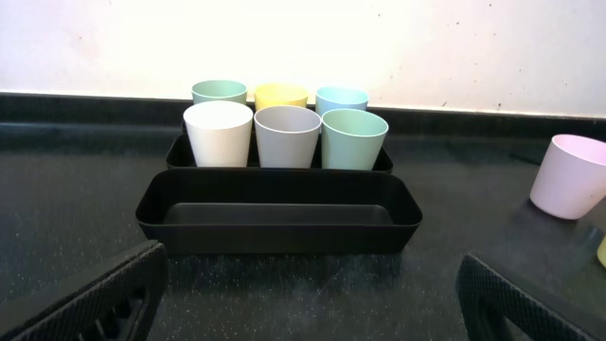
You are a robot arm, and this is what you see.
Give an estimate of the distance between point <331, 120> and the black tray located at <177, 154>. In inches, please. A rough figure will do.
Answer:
8
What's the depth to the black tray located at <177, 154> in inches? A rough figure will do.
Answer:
15
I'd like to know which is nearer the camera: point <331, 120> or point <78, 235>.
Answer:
point <78, 235>
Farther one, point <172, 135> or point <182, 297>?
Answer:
point <172, 135>
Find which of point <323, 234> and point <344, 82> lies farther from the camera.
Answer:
point <344, 82>
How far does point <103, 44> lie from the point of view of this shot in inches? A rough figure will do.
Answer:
18
